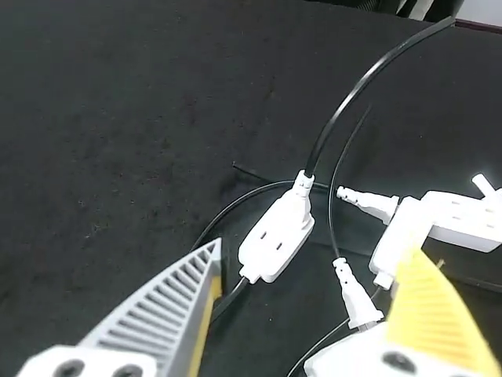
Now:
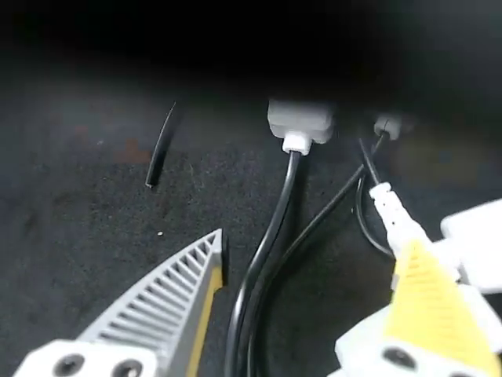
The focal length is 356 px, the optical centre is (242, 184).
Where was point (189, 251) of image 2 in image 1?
on the gripper
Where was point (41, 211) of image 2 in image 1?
[21, 285]
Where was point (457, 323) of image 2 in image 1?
on the gripper
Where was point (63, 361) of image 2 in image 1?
on the gripper
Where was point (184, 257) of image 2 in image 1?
on the gripper
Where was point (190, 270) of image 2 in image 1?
on the gripper
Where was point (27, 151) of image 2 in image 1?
[19, 232]
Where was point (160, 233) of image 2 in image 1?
hidden
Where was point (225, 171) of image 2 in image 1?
hidden
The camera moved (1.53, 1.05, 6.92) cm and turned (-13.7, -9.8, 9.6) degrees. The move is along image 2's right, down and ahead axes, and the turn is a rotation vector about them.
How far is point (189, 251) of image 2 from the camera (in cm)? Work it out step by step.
In image 1: it moves with the camera, so can't triangulate
Estimated depth ≈ 11.2 cm
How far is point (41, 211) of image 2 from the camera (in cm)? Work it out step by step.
In image 1: (21, 285)
Lens distortion: small
Without the rotation = (21, 285) rotated by (13.7, 9.8, -9.6) degrees = (116, 219)
Parallax in x = 116 - 41 = 75 px
Pixels from centre = 116 - 242 = -126 px
Depth = (focal length × move right - pixels from centre × move ahead) / parallax = (356 × 1.53 - (-126) × 6.92) / 75 = (544.68 - (-871.92)) / 75 = 1416.6 / 75 = 18.9 cm
